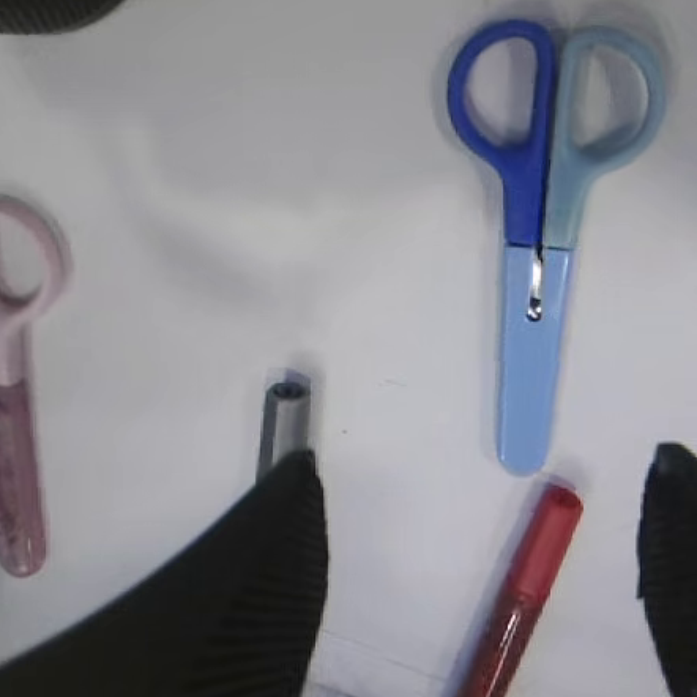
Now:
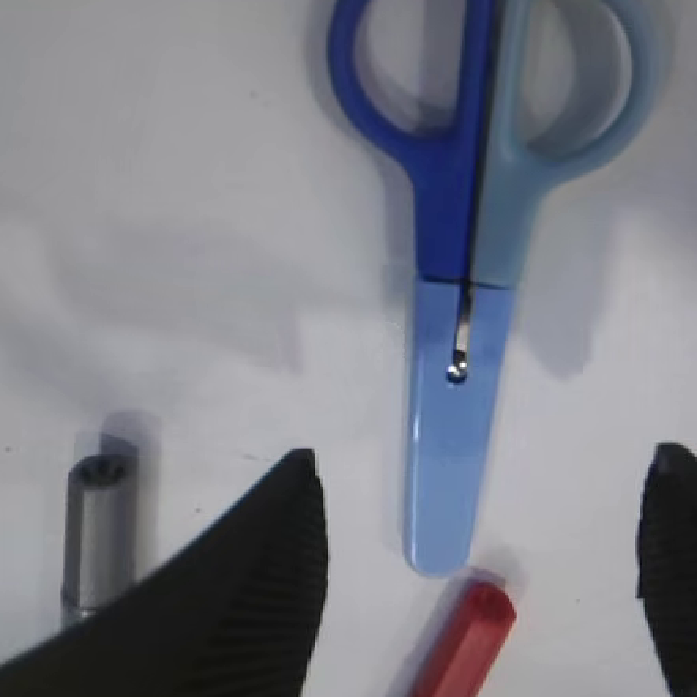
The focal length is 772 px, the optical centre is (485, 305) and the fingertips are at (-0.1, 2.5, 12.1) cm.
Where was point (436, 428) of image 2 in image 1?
[518, 357]
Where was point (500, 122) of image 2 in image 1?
[560, 136]
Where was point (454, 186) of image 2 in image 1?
[530, 179]
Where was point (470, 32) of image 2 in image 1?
[539, 77]
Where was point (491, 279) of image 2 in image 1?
[557, 244]
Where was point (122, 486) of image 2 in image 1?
[302, 401]
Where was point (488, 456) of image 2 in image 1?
[559, 379]
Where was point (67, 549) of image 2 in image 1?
[263, 442]
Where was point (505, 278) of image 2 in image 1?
[567, 243]
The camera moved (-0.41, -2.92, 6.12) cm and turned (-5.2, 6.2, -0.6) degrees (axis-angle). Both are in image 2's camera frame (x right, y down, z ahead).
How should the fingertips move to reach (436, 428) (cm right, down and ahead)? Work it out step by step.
Same point in image 1: (518, 357)
Lens distortion: small
Corrected for the turn = (518, 357) rotated by (5.2, -6.2, 0.6) degrees = (434, 287)
Disparity in y = 287 - 428 = -141 px
Pixels from centre = 287 - 305 = -18 px
Depth = (focal length · move down - pixels from centre · move ahead) / disparity = (772 · (-2.92) - (-18) · 6.12) / (-141) = (-2254.24 - (-110.16)) / (-141) = -2144.08 / (-141) = 15.2 cm
Right of the camera = (x - centre x) · depth / focal length = (436 - 485) · 15.2 / 772 = -1.0 cm
Down from the camera = (y - centre y) · depth / focal length = (428 - 305) · 15.2 / 772 = 2.4 cm
From the fingertips = (right, down, depth) - fingertips = (-1.0, 2.4, 15.2) - (-0.1, 2.5, 12.1) = (-0.9, -0.1, 3.1) cm
Is that point where the fingertips would close? no
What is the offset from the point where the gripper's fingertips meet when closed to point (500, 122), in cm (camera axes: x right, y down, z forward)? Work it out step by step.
Same point in image 1: (560, 136)
Lens distortion: small
Corrected for the turn = (560, 136) rotated by (5.2, -6.2, 0.6) degrees = (479, 62)
Disparity in y = 62 - 122 = -60 px
Pixels from centre = 62 - 305 = -243 px
Depth = (focal length · move down - pixels from centre · move ahead) / disparity = (772 · (-2.92) - (-243) · 6.12) / (-60) = (-2254.24 - (-1487.16)) / (-60) = -767.08 / (-60) = 12.8 cm
Right of the camera = (x - centre x) · depth / focal length = (500 - 485) · 12.8 / 772 = 0.2 cm
Down from the camera = (y - centre y) · depth / focal length = (122 - 305) · 12.8 / 772 = -3.0 cm
From the fingertips = (right, down, depth) - fingertips = (0.2, -3.0, 12.8) - (-0.1, 2.5, 12.1) = (0.3, -5.5, 0.7) cm
Is that point where the fingertips would close? no
